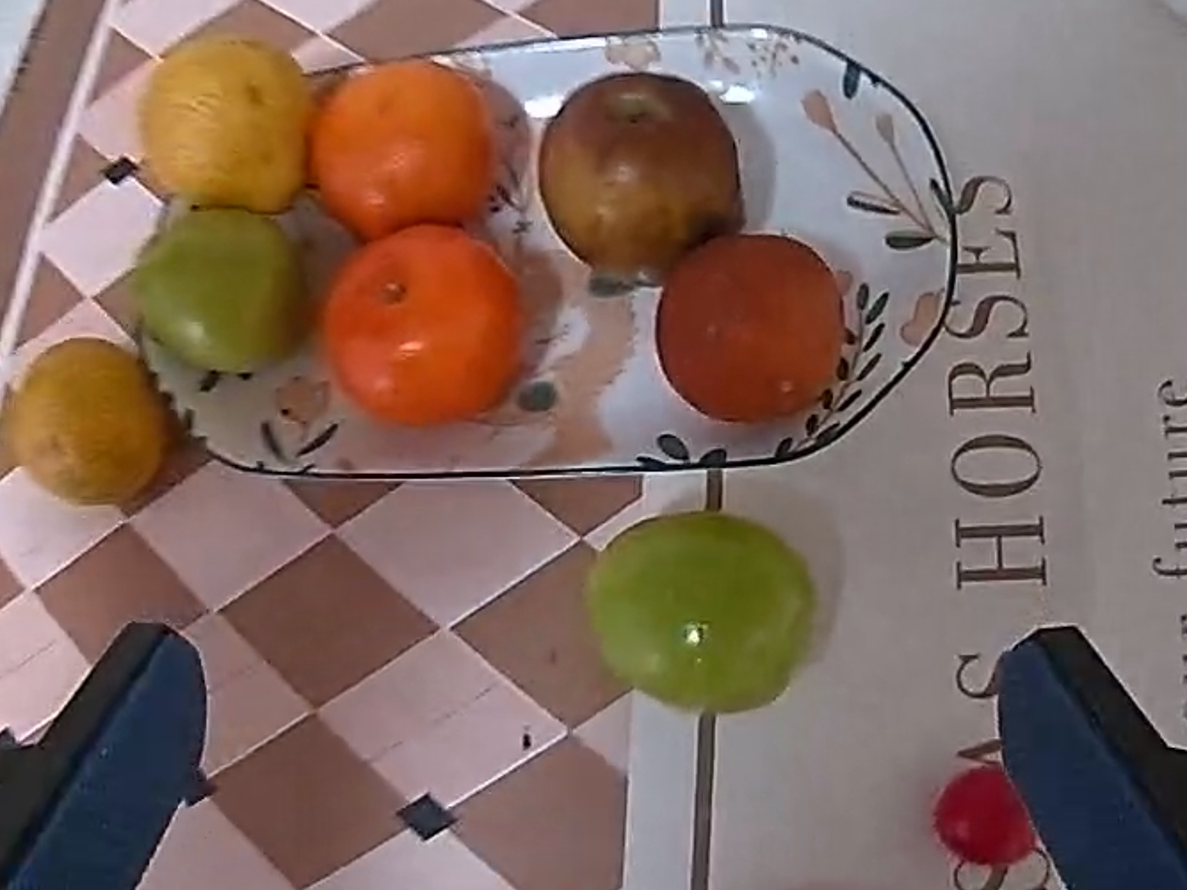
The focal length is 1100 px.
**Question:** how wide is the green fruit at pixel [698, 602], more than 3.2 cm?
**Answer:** yes

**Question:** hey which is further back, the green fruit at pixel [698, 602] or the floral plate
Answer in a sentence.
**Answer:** The floral plate lies farther out.

